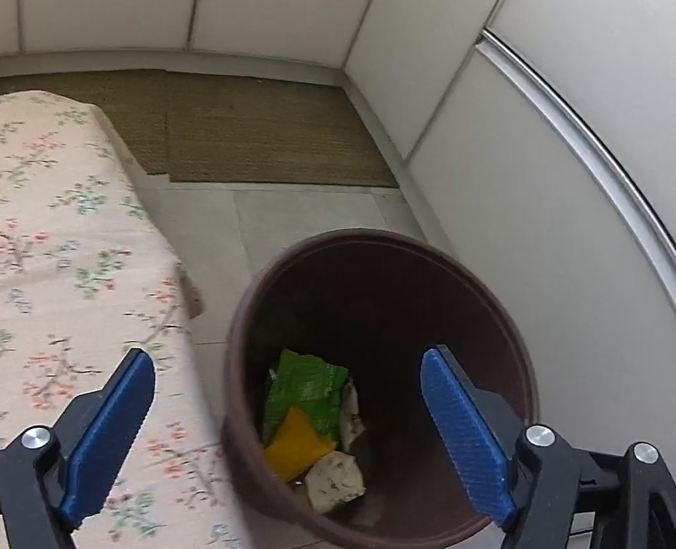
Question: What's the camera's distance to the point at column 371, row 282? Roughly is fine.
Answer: Approximately 38 centimeters.

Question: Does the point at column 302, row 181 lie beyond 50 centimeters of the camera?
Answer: Yes.

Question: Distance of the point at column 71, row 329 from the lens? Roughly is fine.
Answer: I'd estimate 23 centimeters.

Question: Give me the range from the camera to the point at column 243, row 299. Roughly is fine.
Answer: Close to 27 centimeters.

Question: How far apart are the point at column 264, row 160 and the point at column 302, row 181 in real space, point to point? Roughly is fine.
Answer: Best guess: 9 centimeters.

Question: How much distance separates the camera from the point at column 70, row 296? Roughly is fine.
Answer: That's 25 centimeters.

